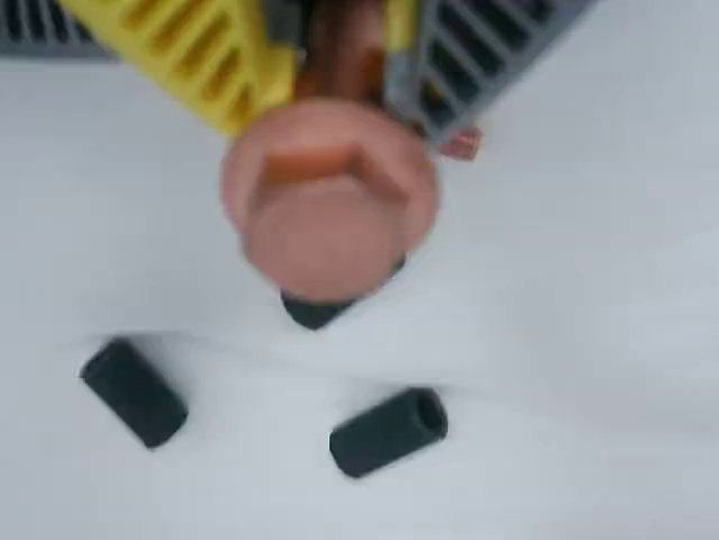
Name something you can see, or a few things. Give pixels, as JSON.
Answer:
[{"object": "bolt", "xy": [328, 203]}]

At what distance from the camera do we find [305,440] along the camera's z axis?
0.761ft

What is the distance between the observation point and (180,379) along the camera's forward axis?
23.8 cm

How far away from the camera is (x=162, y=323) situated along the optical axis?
233 mm

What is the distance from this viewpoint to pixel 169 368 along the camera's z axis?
239 millimetres

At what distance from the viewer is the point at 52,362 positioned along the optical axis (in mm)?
239

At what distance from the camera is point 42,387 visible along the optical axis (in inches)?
9.41

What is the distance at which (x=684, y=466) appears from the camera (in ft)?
0.713
